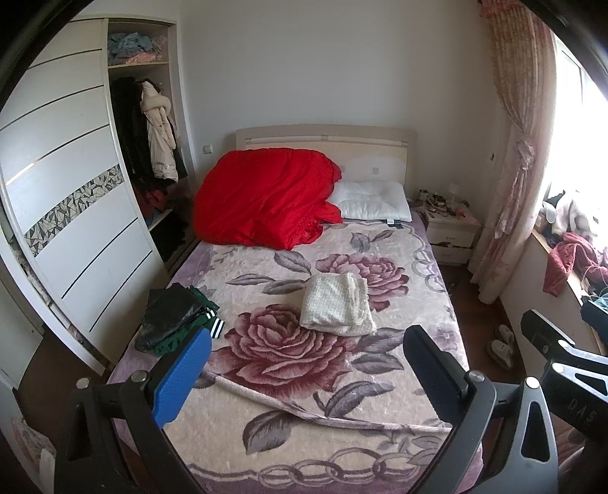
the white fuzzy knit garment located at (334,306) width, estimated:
24 centimeters
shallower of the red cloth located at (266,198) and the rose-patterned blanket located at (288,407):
The rose-patterned blanket
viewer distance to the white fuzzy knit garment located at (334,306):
81 centimeters
